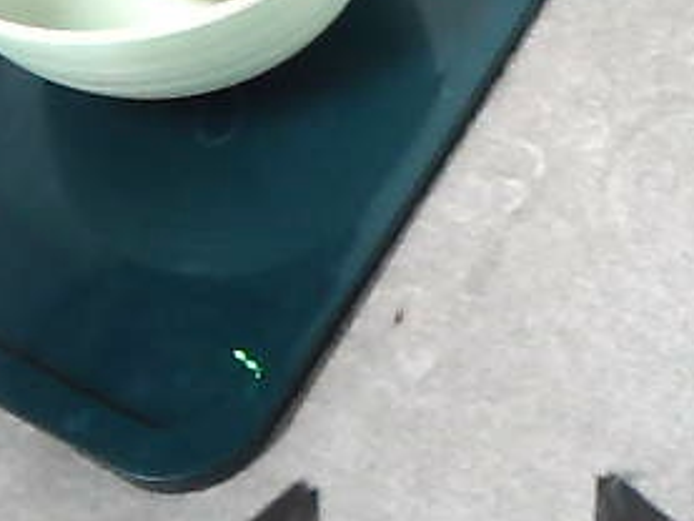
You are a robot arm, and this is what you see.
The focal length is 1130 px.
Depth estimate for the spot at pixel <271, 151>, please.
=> 32 centimeters from the camera.
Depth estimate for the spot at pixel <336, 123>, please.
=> 32 centimeters from the camera.
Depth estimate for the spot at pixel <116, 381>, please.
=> 29 centimeters from the camera.
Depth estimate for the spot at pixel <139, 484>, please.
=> 28 centimeters from the camera.
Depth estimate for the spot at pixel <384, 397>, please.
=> 28 centimeters from the camera.
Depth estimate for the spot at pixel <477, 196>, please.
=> 30 centimeters from the camera.
